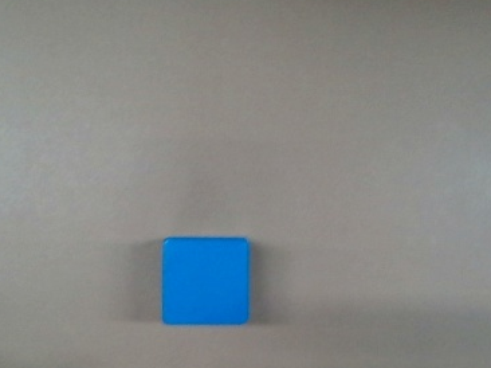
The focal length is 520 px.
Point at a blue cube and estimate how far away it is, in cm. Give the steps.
Pixel: (207, 270)
Edges: (162, 280), (248, 280)
Span in pixels = 248 - 162 = 86 px
Real span ≈ 4.8 cm
Depth = focal length × real span / span in pixels = 520 × 4.8 / 86 = 29.0 cm
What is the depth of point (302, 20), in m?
0.34
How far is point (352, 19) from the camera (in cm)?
34.2
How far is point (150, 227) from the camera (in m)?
0.34
